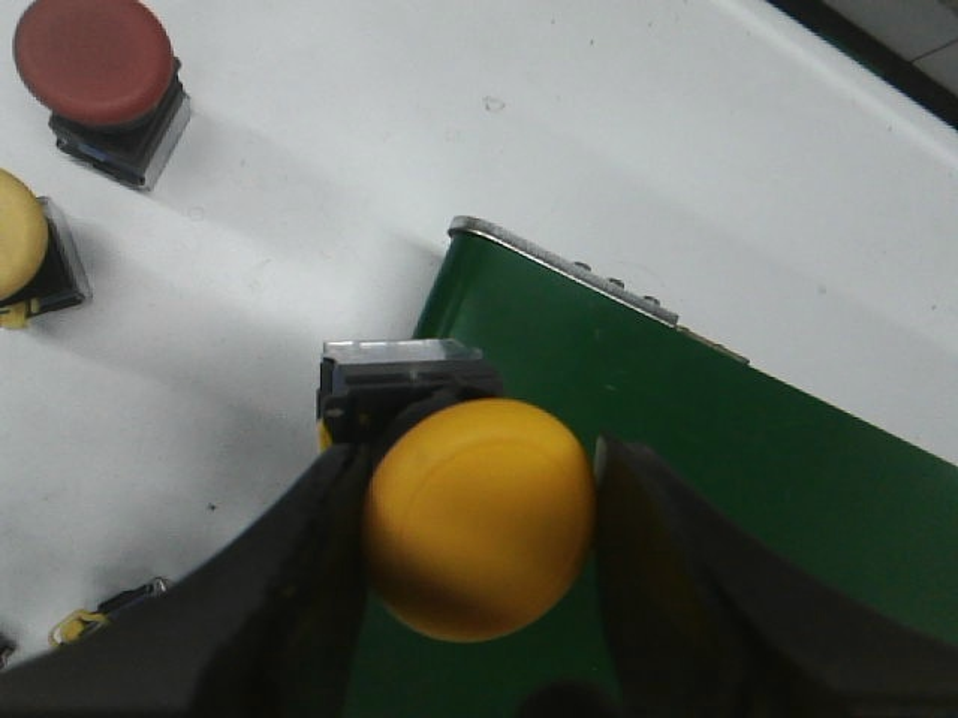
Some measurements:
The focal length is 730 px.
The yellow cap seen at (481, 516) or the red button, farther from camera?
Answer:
The red button
